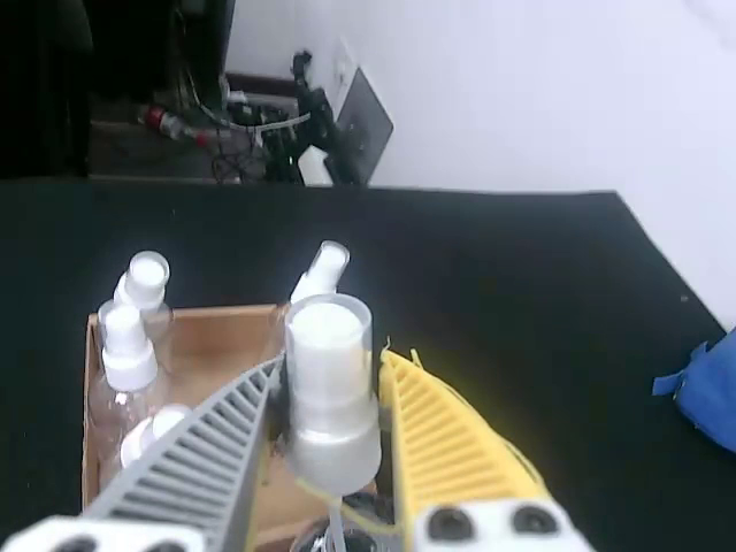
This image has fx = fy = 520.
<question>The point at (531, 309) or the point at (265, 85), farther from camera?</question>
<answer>the point at (265, 85)</answer>
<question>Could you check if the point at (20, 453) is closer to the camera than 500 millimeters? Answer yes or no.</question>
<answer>yes</answer>
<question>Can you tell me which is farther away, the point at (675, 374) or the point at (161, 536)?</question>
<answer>the point at (675, 374)</answer>
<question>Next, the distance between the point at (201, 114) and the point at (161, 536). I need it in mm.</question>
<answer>1560 millimeters</answer>
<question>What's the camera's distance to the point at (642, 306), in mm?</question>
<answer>584 millimeters</answer>
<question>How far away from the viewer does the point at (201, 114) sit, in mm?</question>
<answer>1497 millimeters</answer>
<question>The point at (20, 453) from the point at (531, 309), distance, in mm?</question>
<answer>440 millimeters</answer>
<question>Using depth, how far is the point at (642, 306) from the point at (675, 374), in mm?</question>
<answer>92 millimeters</answer>
